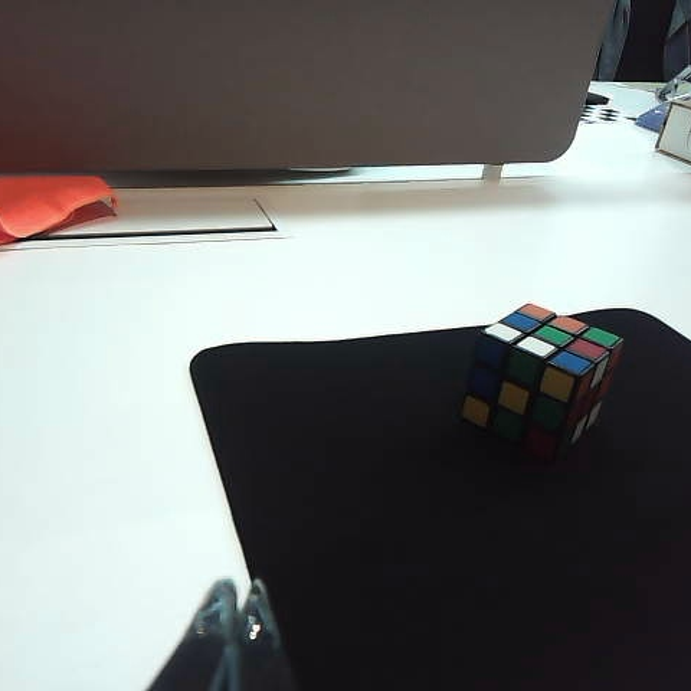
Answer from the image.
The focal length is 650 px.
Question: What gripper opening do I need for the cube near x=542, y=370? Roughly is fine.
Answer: around 8 centimetres

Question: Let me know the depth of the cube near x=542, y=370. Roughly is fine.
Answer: around 33 centimetres

